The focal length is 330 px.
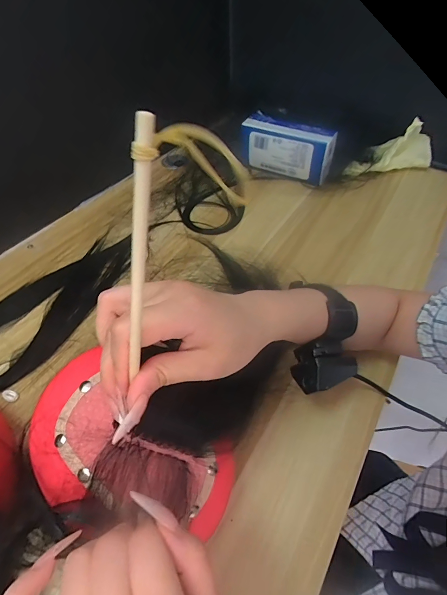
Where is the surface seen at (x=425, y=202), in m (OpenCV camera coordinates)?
(0.374, -0.177, 0.612)

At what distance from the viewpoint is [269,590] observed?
0.276 metres

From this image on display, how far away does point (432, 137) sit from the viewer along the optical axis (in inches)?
25.78

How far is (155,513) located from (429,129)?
0.788 metres

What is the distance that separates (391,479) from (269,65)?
0.695 meters

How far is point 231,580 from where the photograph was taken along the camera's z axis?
0.921ft

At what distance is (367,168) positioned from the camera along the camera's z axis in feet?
2.152

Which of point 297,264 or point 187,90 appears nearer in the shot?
point 297,264

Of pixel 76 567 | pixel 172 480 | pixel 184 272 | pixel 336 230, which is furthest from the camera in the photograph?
pixel 336 230

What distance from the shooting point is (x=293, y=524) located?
307 millimetres

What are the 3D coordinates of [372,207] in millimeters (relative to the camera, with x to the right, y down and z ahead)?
(275, -165, 608)

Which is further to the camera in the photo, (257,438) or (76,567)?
(257,438)

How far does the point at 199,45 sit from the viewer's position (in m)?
0.544

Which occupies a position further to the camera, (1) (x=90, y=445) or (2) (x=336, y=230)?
(2) (x=336, y=230)

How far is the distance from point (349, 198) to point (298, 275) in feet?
0.737

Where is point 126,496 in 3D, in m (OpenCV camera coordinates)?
(-0.067, 0.137, 0.228)

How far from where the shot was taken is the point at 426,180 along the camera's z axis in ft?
2.134

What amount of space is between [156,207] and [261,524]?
1.722 ft

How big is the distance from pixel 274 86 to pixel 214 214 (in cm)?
29.9

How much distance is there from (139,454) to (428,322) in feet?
0.909

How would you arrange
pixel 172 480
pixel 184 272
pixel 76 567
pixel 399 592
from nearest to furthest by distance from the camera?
pixel 76 567 → pixel 172 480 → pixel 399 592 → pixel 184 272

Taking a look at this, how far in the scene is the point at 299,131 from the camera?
60.5 centimetres

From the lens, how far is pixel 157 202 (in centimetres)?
63.4
